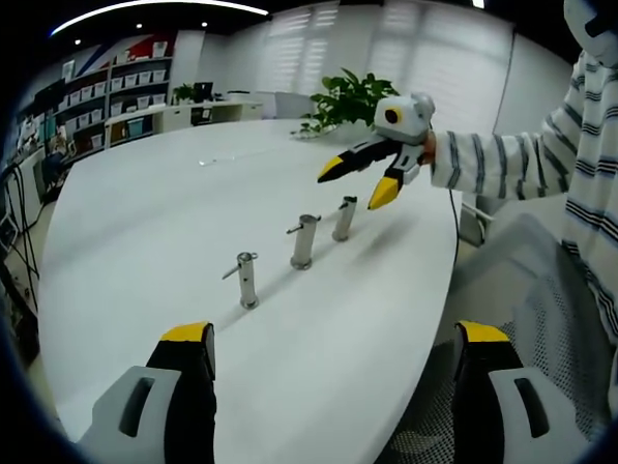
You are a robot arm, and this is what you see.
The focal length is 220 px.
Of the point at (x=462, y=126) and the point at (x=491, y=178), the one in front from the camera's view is the point at (x=491, y=178).
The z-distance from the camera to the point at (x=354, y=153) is 30 cm.
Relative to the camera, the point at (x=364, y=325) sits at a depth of 21 cm.
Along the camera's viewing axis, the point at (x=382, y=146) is 30 cm out.
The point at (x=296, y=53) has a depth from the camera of 268 cm.
